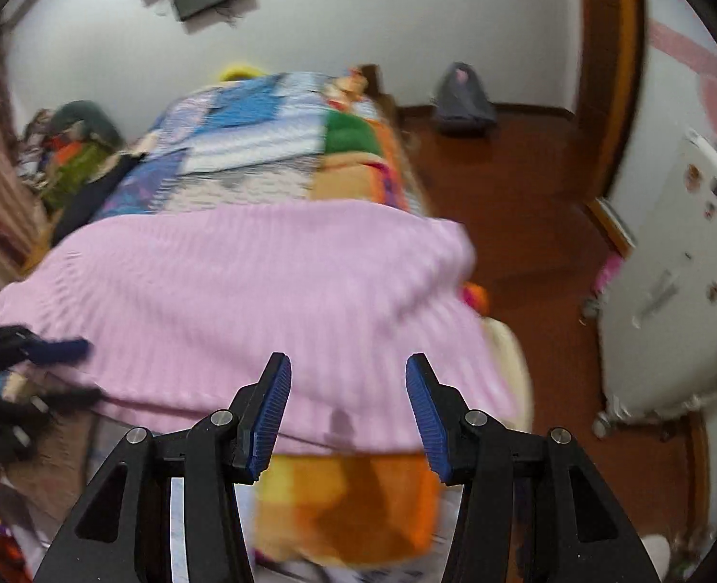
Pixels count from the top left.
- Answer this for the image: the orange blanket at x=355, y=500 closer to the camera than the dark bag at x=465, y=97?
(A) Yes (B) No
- (A)
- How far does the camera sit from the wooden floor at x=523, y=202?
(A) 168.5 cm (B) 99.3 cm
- (B)
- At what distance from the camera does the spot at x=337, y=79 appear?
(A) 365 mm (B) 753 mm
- (B)
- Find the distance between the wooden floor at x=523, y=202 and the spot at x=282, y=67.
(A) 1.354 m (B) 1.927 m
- (A)
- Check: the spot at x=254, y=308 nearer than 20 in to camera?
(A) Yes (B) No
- (A)
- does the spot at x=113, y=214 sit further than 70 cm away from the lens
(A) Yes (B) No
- (B)
